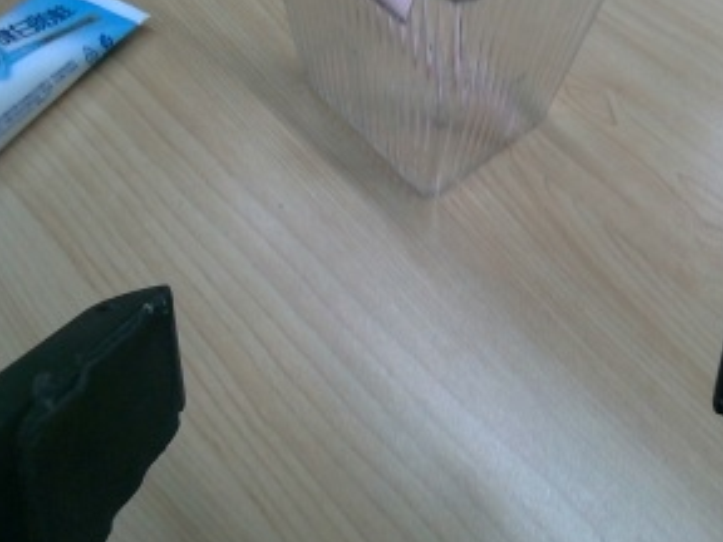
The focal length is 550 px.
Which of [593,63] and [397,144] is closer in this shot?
[397,144]

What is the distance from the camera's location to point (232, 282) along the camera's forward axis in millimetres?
227

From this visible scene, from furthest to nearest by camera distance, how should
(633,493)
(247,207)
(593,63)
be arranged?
(593,63)
(247,207)
(633,493)

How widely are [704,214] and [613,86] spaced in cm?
7.9

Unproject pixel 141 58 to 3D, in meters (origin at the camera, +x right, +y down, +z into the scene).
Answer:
(-0.110, -0.107, 0.281)

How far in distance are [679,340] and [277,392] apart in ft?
0.520

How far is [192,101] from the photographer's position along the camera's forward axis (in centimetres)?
26.8

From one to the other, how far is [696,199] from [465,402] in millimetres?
142

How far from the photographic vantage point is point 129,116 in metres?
0.266

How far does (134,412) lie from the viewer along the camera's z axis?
0.074 metres

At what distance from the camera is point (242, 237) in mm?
235

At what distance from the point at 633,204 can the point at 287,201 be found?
0.504 feet

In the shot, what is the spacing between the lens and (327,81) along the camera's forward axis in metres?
0.247

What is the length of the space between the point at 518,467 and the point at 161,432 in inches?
5.79

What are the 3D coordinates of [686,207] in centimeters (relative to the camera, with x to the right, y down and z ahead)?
(14.5, -2.9, 23.4)

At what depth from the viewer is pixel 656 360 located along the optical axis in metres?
0.205

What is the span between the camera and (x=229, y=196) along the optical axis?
0.244 meters

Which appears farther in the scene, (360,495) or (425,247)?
(425,247)

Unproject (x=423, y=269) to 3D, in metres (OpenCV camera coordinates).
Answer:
(0.026, -0.001, 0.226)

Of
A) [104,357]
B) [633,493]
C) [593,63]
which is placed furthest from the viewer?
[593,63]

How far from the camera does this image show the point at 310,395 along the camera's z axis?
8.09 inches

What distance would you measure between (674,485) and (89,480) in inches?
7.64
